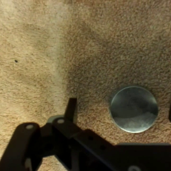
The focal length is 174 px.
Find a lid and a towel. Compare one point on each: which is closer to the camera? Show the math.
Lid: pixel (134, 110), depth ≈ 15.5 cm
Towel: pixel (8, 38), depth ≈ 18.3 cm
Depths: 15.5 < 18.3
Closer to the camera: lid
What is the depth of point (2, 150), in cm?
19.0
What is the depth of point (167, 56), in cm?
15.7
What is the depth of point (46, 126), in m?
0.12
